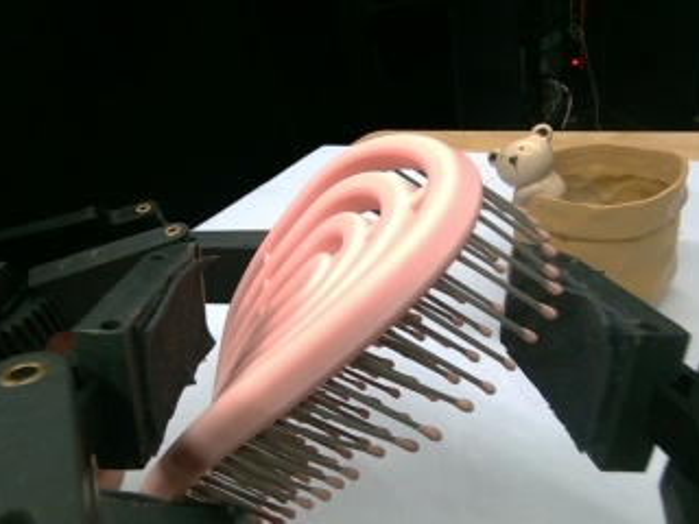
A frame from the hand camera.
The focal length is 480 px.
Which of the small bear at (523,160) and the spot at pixel (173,147) is at the front, depth-wise? Format: JSON
=> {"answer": "small bear at (523,160)"}
Which of the spot at pixel (588,420) and the spot at pixel (31,171) is at the front, depth-wise? Format: JSON
=> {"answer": "spot at pixel (588,420)"}
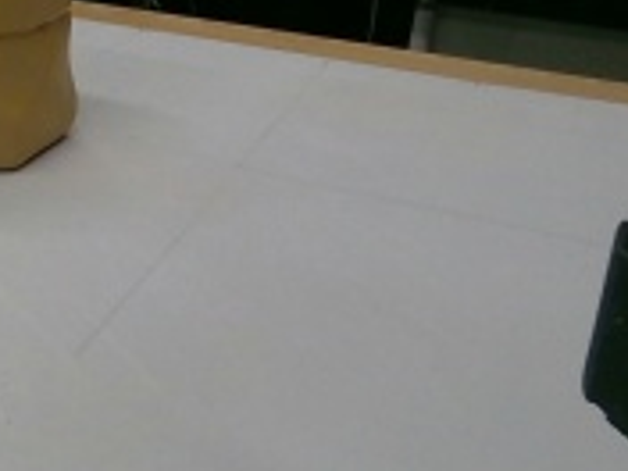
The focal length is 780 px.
Which of the spot at pixel (133,437) and the spot at pixel (383,223) is at the front, depth-wise? Format: JSON
=> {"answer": "spot at pixel (133,437)"}
Which of the spot at pixel (66,58) and the spot at pixel (447,26) is at the front, depth-wise? Format: JSON
=> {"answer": "spot at pixel (66,58)"}
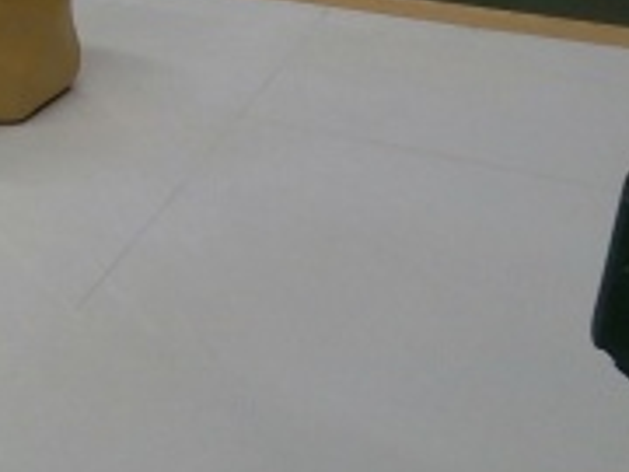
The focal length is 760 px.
Which of the spot at pixel (326,382) and the spot at pixel (543,215) is at the front, depth-wise? Format: JSON
=> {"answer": "spot at pixel (326,382)"}
Which of the spot at pixel (221,281) and the spot at pixel (29,12) is at the front, depth-wise? Format: JSON
=> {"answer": "spot at pixel (221,281)"}
